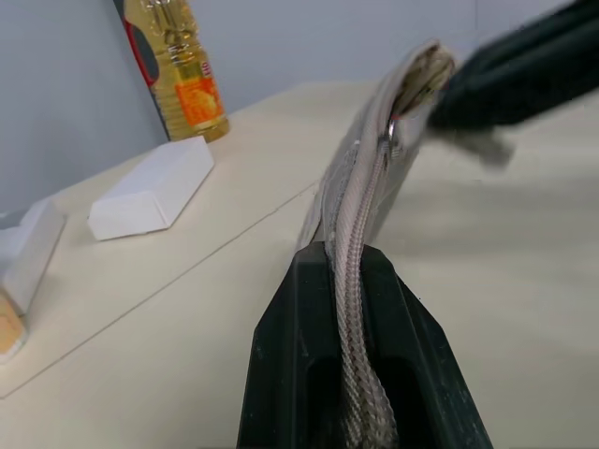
Input: Could you check which is nearer to the camera, point x=584, y=63 or point x=36, y=255? Reply in plain English.
Output: Pretty sure it's point x=584, y=63.
Input: Is point x=41, y=301 less than 0.64 m out from the lens? Reply YES or NO.
Output: YES.
Input: Depth of point x=388, y=307 from the viewer in m? Reply in plain English.
Output: Estimated at 0.064 m.
Input: closer to camera: point x=187, y=159 or point x=354, y=169? Reply in plain English.
Output: Point x=354, y=169 is nearer.
Input: need distance point x=584, y=63 to point x=36, y=255
Measure in m. Reply in plain English.
Output: Somewhere around 0.410 m.
Input: Where along the depth axis is point x=71, y=238, counting from the camera in m? Reply in plain English.
Output: Approximately 0.400 m.
